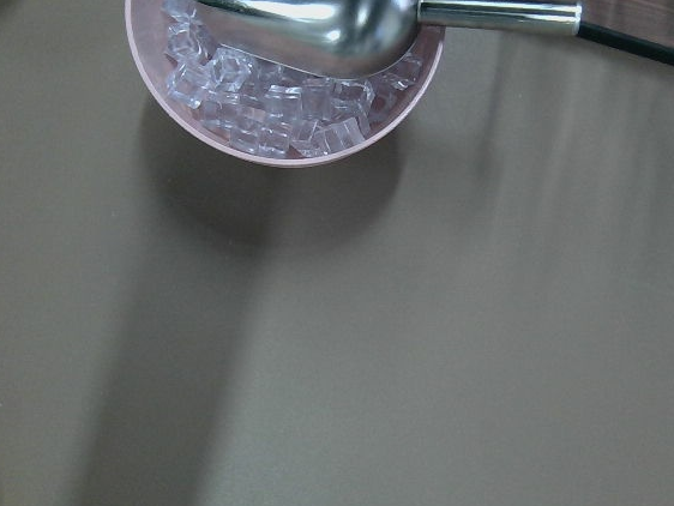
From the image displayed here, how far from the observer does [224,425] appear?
16.46 inches

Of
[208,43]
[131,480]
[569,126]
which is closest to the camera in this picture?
[208,43]

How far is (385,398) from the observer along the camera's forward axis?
0.425 meters

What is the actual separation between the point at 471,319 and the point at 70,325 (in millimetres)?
305

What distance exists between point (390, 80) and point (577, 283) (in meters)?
0.221

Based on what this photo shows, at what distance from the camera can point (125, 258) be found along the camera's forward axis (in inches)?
16.74

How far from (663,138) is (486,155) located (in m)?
0.153

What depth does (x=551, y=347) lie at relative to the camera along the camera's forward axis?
0.434 m

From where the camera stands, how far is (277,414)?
420mm

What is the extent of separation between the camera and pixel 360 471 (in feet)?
1.376

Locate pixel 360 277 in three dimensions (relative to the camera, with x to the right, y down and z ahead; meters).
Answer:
(0.018, 0.019, 0.432)

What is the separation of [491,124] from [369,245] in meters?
0.141

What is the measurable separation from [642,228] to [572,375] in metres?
0.134

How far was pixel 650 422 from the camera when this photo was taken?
432mm

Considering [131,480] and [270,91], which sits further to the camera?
[131,480]

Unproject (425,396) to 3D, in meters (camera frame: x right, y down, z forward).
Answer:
(0.068, 0.110, 0.426)

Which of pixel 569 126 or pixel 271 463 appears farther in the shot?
pixel 569 126

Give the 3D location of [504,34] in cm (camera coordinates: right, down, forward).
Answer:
(13.9, -18.3, 45.5)

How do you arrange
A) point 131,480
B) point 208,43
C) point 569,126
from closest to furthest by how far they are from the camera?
point 208,43 < point 131,480 < point 569,126

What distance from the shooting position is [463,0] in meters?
0.332

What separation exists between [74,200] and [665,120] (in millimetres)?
480

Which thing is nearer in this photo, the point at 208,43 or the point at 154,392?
the point at 208,43

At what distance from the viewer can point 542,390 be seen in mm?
431
